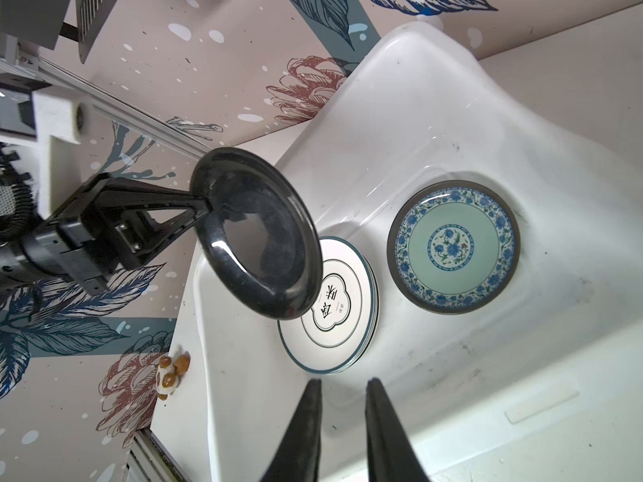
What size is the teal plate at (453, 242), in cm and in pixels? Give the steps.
Real size: about 14.9 cm
Edge pixels: (453, 180), (453, 313)
Apparent size = 313 - 180 = 133 px
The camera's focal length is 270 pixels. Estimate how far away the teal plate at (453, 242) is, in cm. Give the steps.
Distance from the camera = focal length * real size / apparent size = 270 * 14.9 / 133 = 30.2 cm
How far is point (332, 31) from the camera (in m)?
0.398
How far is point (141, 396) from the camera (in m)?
0.715
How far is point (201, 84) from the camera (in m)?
0.554
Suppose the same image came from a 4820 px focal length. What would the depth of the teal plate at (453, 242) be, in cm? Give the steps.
Distance from the camera = focal length * real size / apparent size = 4820 * 14.9 / 133 = 540.0 cm
